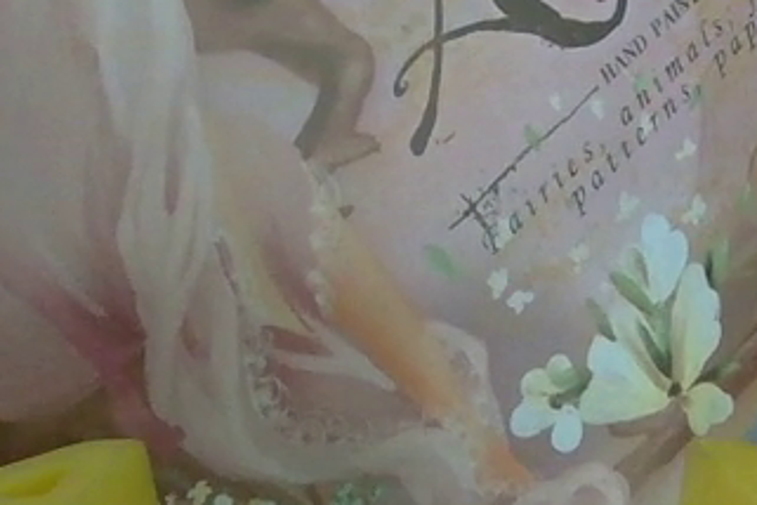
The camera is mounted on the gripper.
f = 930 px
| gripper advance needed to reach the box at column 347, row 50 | 2.9 cm |
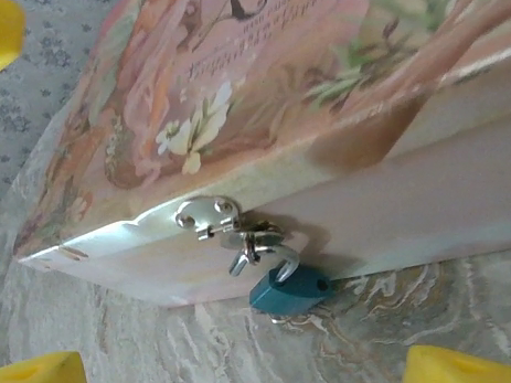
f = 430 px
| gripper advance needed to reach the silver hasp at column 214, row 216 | 4.3 cm |
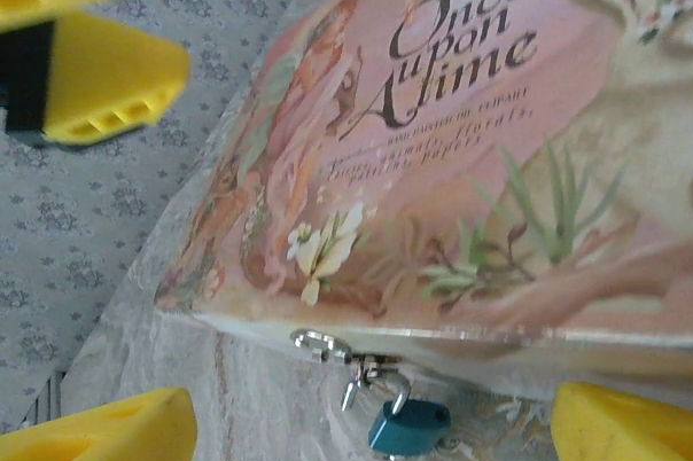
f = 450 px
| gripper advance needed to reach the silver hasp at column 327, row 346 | 3.1 cm |
